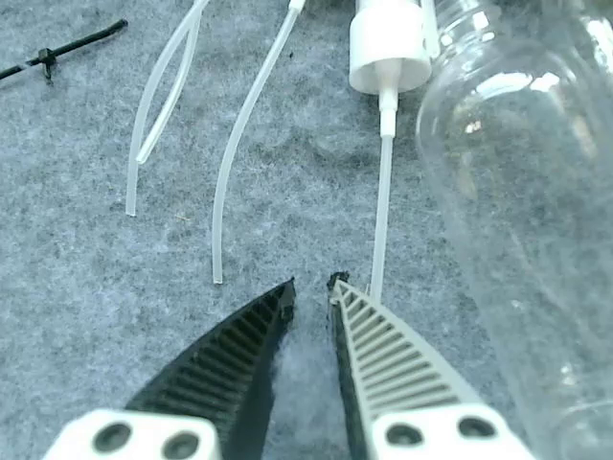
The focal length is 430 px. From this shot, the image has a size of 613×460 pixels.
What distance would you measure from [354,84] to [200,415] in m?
0.10

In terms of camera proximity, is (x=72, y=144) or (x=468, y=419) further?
(x=72, y=144)

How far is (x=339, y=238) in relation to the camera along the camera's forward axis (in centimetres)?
13.6

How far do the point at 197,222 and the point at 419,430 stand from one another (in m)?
0.10

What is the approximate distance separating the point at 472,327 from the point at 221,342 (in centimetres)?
7.3

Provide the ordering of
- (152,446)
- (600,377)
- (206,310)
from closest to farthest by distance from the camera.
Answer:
(152,446) → (600,377) → (206,310)

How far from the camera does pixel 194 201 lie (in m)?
0.15

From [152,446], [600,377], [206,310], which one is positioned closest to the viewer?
[152,446]

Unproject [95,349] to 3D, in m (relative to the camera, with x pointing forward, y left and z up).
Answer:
(0.154, 0.075, -0.043)

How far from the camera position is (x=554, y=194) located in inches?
4.64

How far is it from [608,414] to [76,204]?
0.18m

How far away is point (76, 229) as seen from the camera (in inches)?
6.22

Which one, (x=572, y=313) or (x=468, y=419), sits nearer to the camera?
(x=468, y=419)

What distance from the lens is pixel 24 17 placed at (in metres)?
0.17

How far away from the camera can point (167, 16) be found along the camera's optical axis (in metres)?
0.15

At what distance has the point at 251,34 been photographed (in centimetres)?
14.5

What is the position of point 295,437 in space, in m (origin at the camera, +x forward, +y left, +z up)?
(0.136, 0.003, -0.065)

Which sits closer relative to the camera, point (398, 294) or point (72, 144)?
point (398, 294)

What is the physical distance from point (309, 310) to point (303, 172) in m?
0.04

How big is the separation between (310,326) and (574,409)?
7.7 centimetres

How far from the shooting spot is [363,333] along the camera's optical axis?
0.11 metres

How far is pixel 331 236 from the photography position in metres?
0.14

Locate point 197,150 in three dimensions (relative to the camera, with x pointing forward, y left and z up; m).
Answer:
(0.148, 0.037, 0.027)
